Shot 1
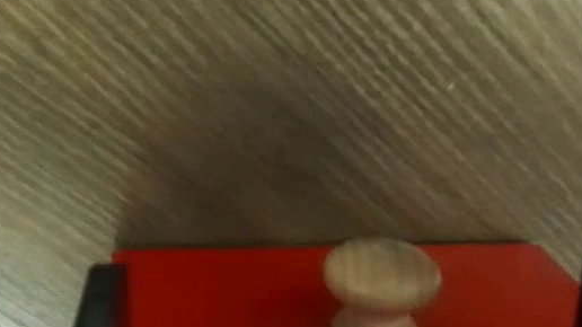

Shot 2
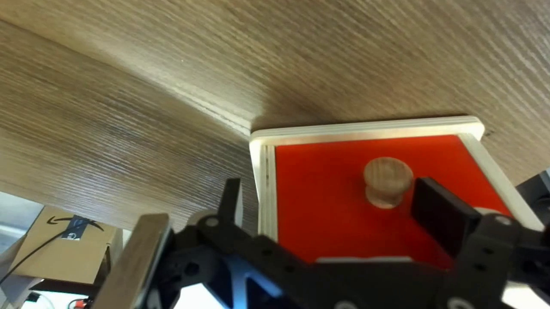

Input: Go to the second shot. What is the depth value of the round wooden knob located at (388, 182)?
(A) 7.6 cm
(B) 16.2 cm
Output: B
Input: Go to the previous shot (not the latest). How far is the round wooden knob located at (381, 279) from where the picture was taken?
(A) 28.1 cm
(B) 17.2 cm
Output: B
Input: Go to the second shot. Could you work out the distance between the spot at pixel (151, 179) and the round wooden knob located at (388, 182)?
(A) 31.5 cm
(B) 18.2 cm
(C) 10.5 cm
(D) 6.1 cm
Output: B
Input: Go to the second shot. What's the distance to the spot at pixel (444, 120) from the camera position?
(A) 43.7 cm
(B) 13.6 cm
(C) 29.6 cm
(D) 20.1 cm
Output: D
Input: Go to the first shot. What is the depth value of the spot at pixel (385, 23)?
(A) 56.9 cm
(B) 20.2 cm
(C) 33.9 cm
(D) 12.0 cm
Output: B
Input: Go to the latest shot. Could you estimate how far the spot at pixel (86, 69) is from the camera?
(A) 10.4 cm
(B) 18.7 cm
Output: B
